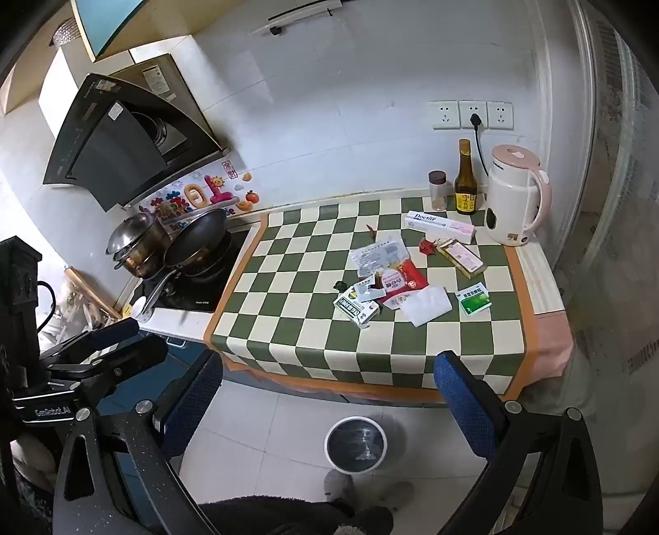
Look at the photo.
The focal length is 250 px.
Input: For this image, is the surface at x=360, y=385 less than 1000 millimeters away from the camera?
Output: Yes
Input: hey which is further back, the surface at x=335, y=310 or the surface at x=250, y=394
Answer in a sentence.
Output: Checking the surface at x=335, y=310 against the surface at x=250, y=394, the farther from the camera turns out to be the surface at x=250, y=394.
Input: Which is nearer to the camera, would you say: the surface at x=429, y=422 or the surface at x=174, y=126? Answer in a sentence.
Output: Of the surface at x=174, y=126 and the surface at x=429, y=422, the one nearer the lens is the surface at x=174, y=126.
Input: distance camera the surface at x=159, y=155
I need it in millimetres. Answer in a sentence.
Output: The range from the camera to the surface at x=159, y=155 is 558 millimeters.
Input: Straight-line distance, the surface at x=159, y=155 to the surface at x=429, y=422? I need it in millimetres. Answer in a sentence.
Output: The segment joining the surface at x=159, y=155 and the surface at x=429, y=422 has a length of 1501 millimeters.
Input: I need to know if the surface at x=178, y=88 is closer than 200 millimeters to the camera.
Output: No
